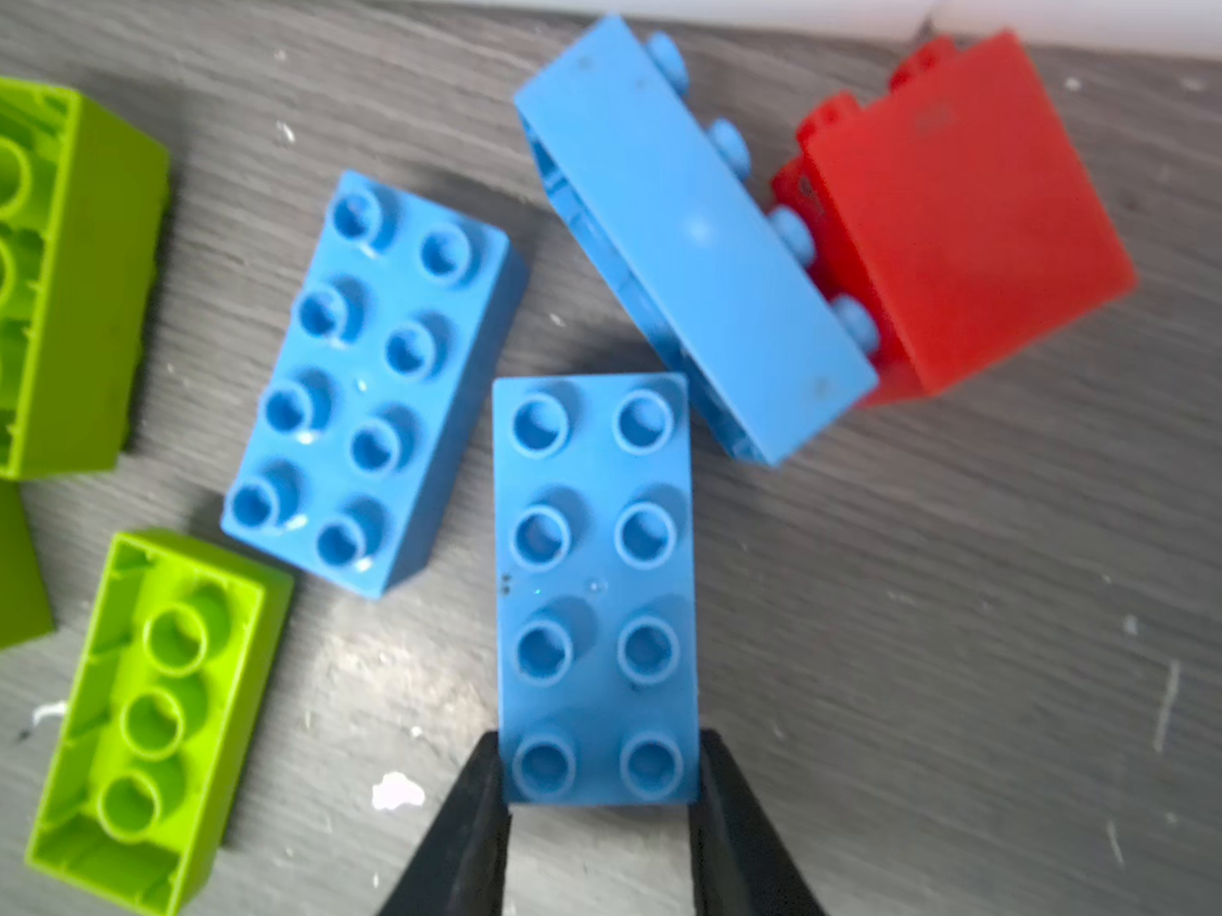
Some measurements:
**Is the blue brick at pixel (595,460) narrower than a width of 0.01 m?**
Nope.

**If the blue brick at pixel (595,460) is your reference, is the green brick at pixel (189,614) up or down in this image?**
Down.

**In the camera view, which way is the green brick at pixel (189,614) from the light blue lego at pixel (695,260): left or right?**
Left.

